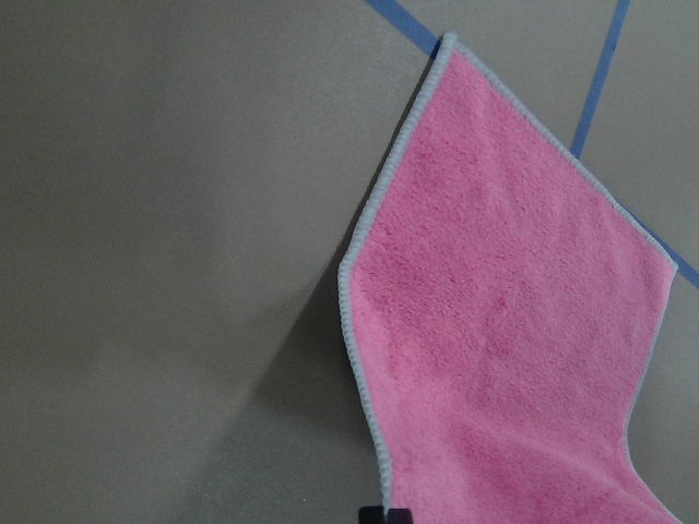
Tell me the distance from the viewpoint to the surface at column 62, row 261.
A. 105 millimeters
B. 172 millimeters
B.
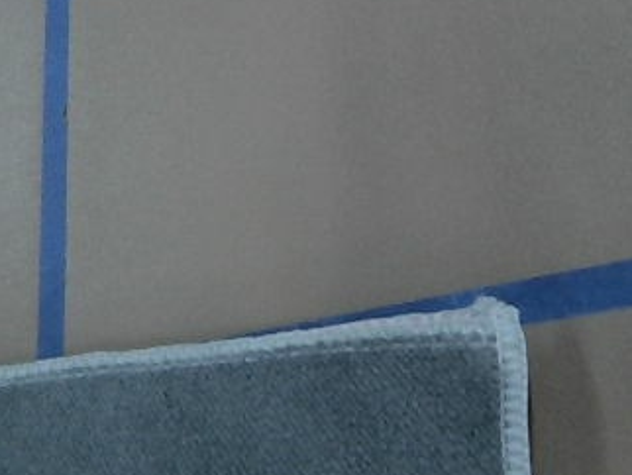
Tell me the distance from the viewpoint to the surface at column 228, row 244.
A. 248 millimeters
B. 364 millimeters
A.
